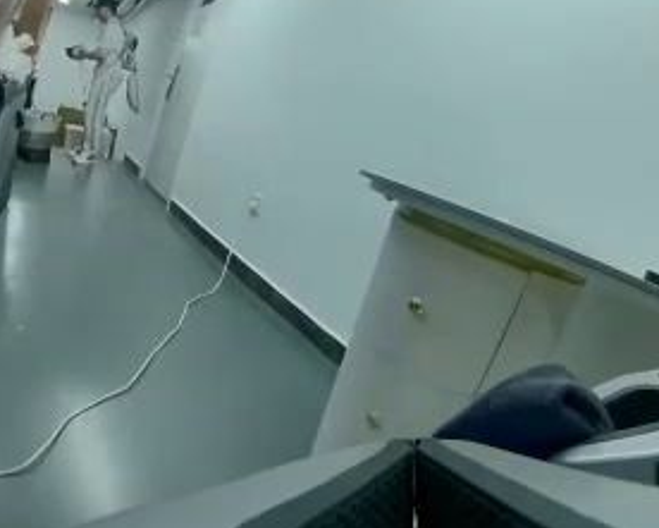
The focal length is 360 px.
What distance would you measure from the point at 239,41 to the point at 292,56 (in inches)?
29.47

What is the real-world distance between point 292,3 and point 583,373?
7.555 ft

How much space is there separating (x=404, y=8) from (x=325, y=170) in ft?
2.472

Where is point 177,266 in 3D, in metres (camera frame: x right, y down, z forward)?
(-0.790, 0.011, 1.888)

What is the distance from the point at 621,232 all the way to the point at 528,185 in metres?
0.294

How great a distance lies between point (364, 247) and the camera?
1.348 meters

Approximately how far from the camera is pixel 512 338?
49.4 centimetres

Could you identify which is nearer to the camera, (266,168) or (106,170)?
(266,168)

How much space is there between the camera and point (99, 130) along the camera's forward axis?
353.9 cm

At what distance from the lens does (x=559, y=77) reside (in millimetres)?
840

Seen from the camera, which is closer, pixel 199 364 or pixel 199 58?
pixel 199 364

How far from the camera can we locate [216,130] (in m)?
2.348

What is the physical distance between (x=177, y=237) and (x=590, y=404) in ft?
7.978

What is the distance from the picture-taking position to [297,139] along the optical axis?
5.528ft

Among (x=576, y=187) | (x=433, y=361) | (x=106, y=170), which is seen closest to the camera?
(x=433, y=361)

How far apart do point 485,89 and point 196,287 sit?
1.483m

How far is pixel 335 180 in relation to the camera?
4.858 ft

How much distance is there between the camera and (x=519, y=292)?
18.69 inches

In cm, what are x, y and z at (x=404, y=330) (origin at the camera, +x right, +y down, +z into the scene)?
(11.8, 10.8, 56.5)

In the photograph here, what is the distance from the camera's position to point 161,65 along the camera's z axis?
140.37 inches

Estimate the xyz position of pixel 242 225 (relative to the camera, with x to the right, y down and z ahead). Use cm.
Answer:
(-47.5, -20.6, 199.4)

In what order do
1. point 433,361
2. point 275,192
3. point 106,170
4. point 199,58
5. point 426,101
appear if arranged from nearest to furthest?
1. point 433,361
2. point 426,101
3. point 275,192
4. point 199,58
5. point 106,170

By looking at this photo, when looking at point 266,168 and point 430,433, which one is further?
point 266,168
